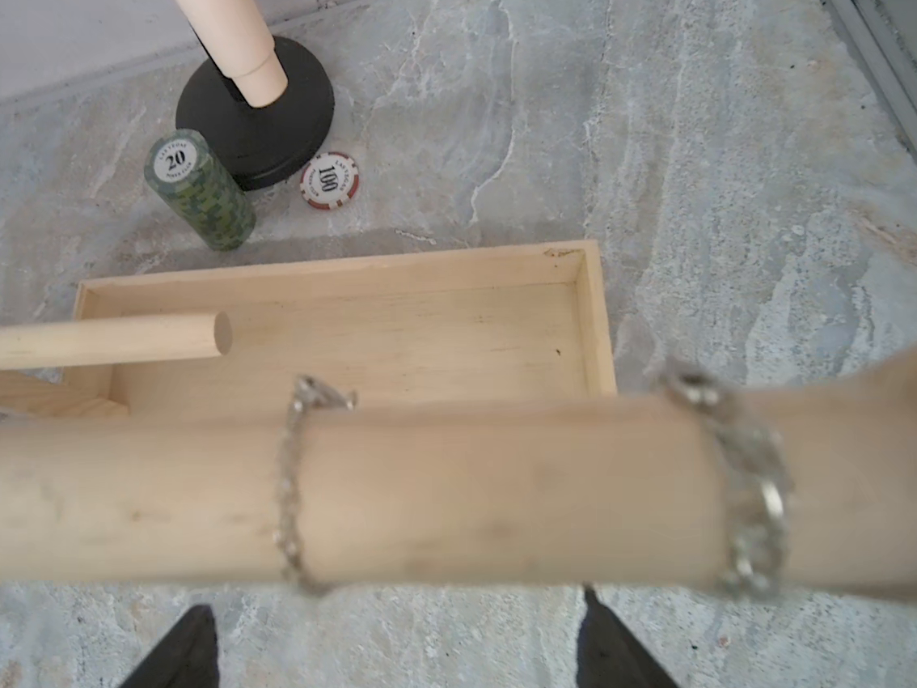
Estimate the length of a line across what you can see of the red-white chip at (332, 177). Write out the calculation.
True size ≈ 4.0 cm
Edge pixels: (308, 202), (351, 158)
Size in pixels = sqrt((351 - 308)^2 + (202 - 158)^2) = 62 px
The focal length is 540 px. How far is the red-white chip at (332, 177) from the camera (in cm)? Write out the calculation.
Distance from the camera = focal length * true size / size in pixels = 540 * 4.0 / 62 = 34.8 cm
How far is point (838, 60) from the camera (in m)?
0.327
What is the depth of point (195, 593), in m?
0.300
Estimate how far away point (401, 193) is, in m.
0.354
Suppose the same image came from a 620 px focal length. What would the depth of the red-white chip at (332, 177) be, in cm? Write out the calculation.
Distance from the camera = focal length * true size / size in pixels = 620 * 4.0 / 62 = 40.0 cm
